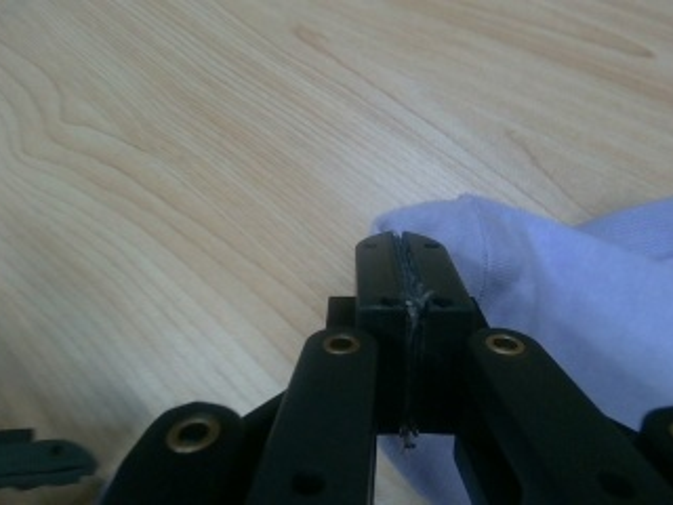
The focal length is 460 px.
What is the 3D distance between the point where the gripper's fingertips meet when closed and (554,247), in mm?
53

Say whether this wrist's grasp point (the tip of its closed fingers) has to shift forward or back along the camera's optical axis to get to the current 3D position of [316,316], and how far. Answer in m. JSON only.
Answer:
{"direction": "forward", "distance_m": 0.050}

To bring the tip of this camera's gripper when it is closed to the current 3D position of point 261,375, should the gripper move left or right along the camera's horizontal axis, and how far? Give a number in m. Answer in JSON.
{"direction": "left", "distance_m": 0.038}

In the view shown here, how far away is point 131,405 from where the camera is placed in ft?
0.545

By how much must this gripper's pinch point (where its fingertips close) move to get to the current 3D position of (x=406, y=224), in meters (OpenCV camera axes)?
(0.013, -0.016, 0.049)

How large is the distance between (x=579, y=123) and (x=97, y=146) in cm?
21.3

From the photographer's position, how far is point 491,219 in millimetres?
145

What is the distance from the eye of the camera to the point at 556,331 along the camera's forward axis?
0.408ft

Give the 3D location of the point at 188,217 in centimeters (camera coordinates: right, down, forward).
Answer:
(-6.2, -1.4, 19.3)

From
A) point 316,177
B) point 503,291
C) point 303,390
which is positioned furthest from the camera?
point 316,177

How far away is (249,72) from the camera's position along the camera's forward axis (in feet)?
0.713

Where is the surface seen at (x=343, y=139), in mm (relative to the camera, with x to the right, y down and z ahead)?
(3, -46, 189)

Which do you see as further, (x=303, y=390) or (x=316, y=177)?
(x=316, y=177)

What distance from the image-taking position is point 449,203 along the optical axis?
0.163 m

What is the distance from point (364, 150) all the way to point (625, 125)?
9.6 centimetres

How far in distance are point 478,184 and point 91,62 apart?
0.217 metres

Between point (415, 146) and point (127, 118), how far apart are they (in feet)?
0.468

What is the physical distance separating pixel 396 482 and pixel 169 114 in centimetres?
18.7

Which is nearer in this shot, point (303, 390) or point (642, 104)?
point (303, 390)

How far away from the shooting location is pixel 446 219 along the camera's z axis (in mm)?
151

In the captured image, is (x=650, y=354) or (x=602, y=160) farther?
(x=602, y=160)

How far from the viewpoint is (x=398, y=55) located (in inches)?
7.84

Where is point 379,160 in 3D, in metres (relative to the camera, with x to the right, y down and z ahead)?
(0.017, -0.036, 0.180)

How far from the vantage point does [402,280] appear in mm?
87

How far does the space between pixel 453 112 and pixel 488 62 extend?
0.094 feet

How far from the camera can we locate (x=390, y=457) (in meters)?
0.125

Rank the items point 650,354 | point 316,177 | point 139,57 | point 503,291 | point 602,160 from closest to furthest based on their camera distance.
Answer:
point 650,354 → point 503,291 → point 602,160 → point 316,177 → point 139,57
